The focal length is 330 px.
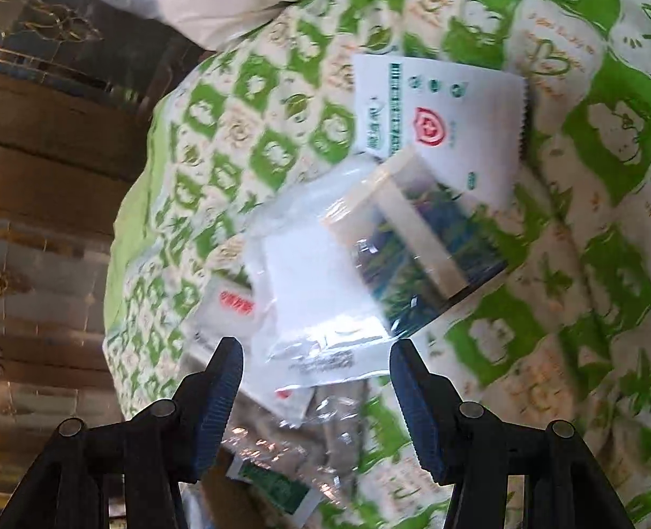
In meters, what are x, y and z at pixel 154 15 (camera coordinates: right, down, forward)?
(-0.147, -0.219, 0.199)

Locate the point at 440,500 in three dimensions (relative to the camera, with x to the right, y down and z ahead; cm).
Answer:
(6.3, 12.6, 13.7)

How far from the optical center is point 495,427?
0.066m

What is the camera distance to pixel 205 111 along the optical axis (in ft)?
0.826

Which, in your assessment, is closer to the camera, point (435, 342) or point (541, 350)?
point (541, 350)

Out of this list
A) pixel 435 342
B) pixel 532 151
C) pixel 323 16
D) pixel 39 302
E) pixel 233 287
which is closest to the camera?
pixel 532 151

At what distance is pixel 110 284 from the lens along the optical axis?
51.9 centimetres

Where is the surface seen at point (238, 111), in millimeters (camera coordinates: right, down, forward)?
(-70, -126, 246)

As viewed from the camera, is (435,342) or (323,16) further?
(323,16)

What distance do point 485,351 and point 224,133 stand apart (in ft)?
0.832

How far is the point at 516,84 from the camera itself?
0.337 ft

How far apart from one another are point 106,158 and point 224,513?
3.087 feet

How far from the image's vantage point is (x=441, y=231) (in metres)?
0.162

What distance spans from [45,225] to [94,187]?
207 mm

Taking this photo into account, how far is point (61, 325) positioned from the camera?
3.094 ft

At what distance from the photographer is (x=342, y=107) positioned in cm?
21.1

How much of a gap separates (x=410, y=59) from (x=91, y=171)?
0.960m

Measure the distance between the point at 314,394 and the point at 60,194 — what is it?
98.2cm

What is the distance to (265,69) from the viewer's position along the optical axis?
0.221 metres

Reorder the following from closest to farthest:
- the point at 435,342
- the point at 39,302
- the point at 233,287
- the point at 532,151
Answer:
the point at 532,151 < the point at 435,342 < the point at 233,287 < the point at 39,302

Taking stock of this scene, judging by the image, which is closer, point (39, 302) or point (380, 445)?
point (380, 445)

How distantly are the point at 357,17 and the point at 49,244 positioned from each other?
1081 mm

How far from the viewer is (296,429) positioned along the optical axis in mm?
191
